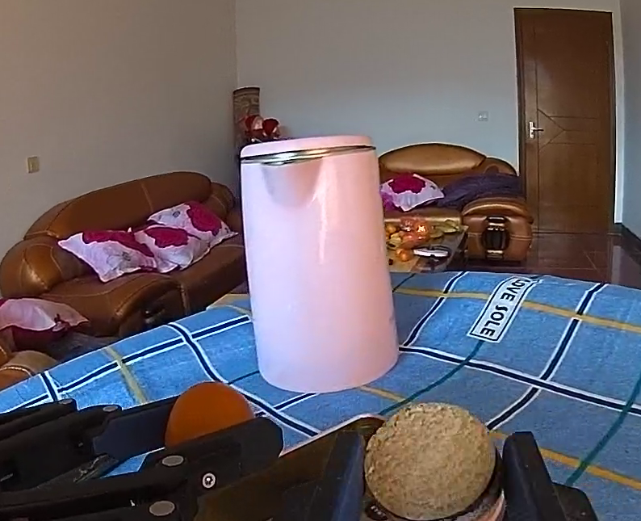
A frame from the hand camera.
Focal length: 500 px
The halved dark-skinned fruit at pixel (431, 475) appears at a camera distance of 0.109 metres.
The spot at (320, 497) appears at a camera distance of 0.089 metres.
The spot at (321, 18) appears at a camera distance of 4.222 metres.
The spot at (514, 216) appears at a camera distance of 3.154 metres.
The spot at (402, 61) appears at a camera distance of 4.114 metres.
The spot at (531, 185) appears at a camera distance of 4.088 metres.
